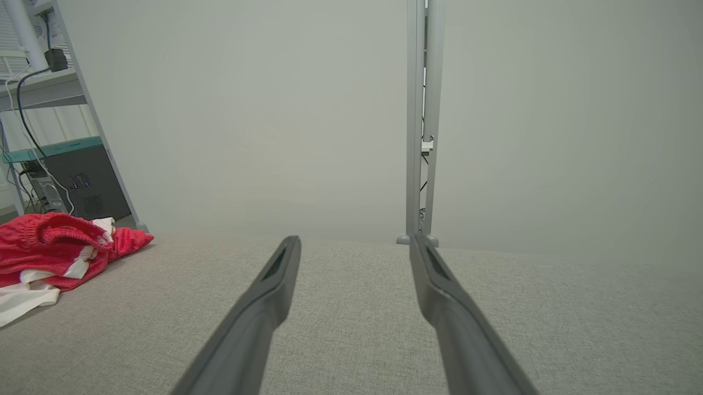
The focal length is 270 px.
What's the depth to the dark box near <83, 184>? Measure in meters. 1.489m.
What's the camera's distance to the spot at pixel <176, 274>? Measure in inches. 15.5in.
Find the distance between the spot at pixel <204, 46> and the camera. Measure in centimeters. 66.9cm.
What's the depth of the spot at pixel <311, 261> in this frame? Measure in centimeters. 40.5cm.
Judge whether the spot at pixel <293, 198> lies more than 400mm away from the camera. Yes.
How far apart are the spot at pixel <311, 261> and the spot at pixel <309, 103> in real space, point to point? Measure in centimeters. 41.9cm.
